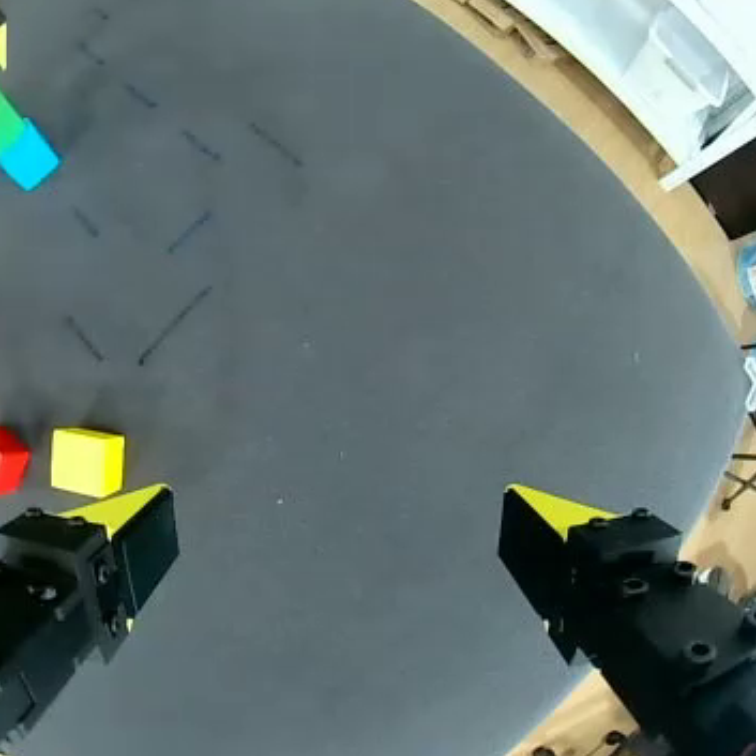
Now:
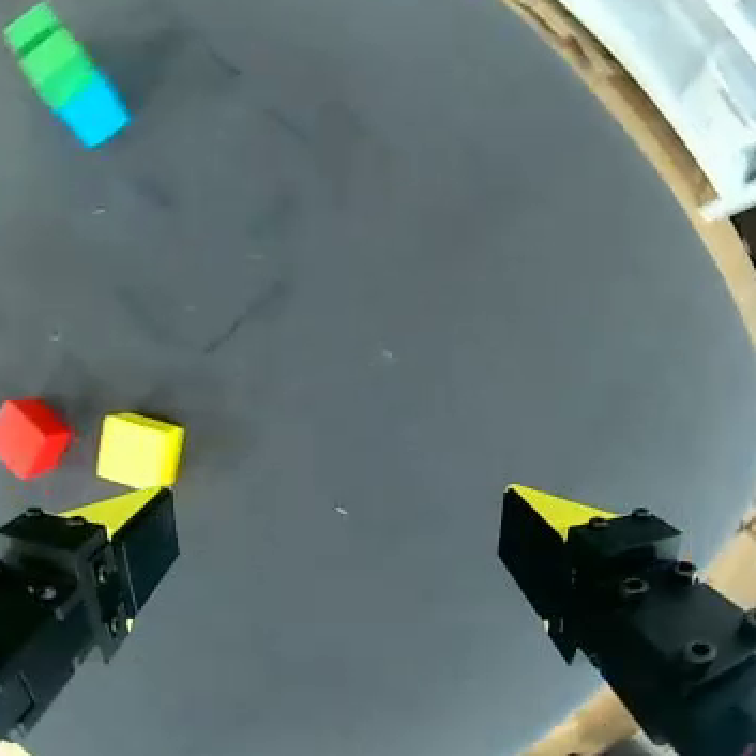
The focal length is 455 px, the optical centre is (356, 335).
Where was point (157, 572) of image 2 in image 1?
on the gripper
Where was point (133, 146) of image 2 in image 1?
[67, 184]
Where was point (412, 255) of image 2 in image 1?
[326, 252]
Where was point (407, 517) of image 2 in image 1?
[351, 506]
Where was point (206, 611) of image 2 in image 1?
[172, 615]
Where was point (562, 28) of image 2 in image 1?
[502, 20]
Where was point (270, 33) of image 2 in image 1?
[182, 61]
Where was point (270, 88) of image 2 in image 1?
[184, 114]
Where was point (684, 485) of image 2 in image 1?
[649, 449]
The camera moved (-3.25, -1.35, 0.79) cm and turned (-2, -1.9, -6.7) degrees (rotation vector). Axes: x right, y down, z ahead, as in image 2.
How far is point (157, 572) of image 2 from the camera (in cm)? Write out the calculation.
Same point in image 1: it moves with the camera, so can't triangulate
Estimated depth ~ 9.2 cm
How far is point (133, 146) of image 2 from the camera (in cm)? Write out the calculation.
Same point in image 1: (67, 184)
Lens distortion: too large to triangulate
Estimated depth ~ 22.5 cm
